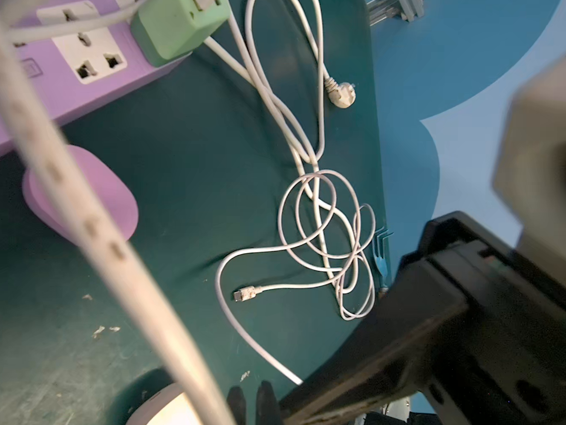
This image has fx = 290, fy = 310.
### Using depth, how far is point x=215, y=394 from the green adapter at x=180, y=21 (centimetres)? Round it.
16 cm

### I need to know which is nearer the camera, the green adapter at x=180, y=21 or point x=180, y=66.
the green adapter at x=180, y=21

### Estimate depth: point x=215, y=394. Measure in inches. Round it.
3 in

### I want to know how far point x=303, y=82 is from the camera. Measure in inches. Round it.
16 in

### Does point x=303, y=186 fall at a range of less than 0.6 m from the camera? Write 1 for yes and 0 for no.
1

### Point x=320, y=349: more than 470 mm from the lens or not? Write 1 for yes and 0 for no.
0

